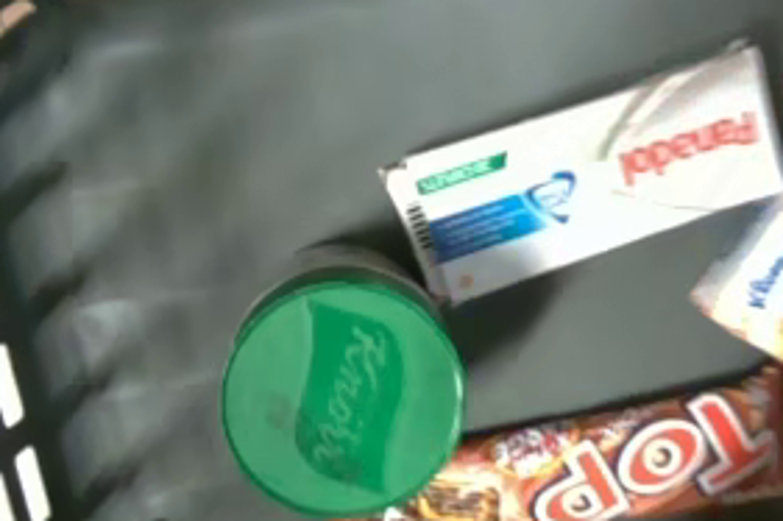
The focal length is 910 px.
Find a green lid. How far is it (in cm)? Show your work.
Position in the image: (346, 377)
Edges: (224, 397), (461, 397)
Size in pixels = 461 - 224 = 237 px
True size ≈ 5.4 cm
Distance = focal length * true size / size in pixels = 910 * 5.4 / 237 = 20.7 cm
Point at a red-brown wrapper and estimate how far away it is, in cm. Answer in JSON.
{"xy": [681, 455], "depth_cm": 32.2}
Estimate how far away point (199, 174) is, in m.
0.307
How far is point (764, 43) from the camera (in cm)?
32.0
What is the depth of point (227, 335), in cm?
31.8
